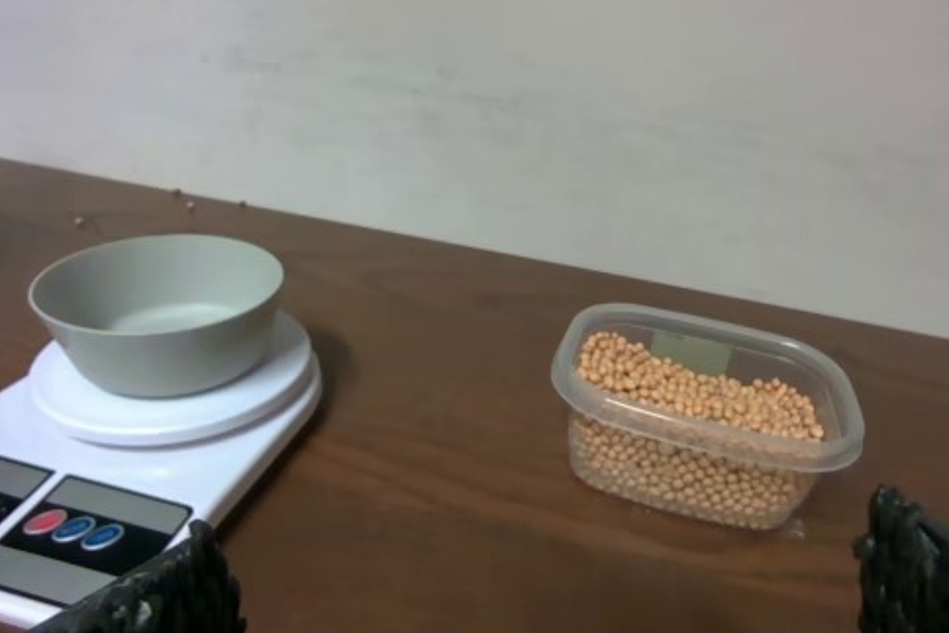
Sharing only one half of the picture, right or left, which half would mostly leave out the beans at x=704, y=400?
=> Left.
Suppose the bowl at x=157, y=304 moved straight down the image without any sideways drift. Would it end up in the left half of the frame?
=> Yes.
